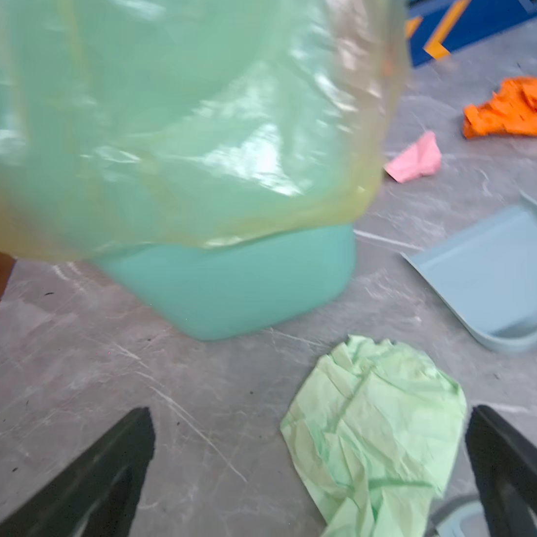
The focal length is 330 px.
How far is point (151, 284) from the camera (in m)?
0.21
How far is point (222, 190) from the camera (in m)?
0.13
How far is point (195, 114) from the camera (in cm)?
12.1
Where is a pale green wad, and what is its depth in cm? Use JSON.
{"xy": [376, 427], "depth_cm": 21.7}
